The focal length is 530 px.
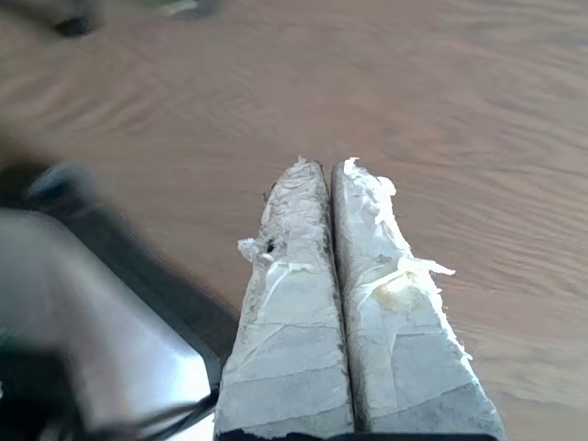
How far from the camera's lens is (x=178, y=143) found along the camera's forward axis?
1.949 feet

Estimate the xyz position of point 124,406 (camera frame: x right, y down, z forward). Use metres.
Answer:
(-0.128, 0.141, 0.401)

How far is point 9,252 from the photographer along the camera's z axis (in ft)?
1.21

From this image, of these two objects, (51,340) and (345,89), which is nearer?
(51,340)

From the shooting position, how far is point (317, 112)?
0.57 meters

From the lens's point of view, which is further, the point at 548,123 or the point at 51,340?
the point at 548,123

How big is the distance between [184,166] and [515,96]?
0.36 meters

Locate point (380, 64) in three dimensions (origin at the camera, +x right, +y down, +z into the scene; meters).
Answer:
(0.089, -0.161, 0.550)

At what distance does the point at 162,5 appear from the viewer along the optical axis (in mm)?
564

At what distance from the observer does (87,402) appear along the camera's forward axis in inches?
15.85

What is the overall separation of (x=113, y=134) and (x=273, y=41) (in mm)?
209

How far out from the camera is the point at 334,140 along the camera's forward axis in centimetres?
57.3

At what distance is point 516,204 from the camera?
565mm

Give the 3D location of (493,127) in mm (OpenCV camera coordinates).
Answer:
(204, -96, 550)

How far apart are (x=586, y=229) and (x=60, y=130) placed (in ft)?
1.93

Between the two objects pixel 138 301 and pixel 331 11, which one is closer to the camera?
pixel 138 301

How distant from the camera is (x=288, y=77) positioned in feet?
1.85

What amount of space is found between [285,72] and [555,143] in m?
0.29

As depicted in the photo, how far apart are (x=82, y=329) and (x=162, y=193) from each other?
25.2cm

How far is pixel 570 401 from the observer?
0.61 m

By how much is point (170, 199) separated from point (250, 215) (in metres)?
0.10
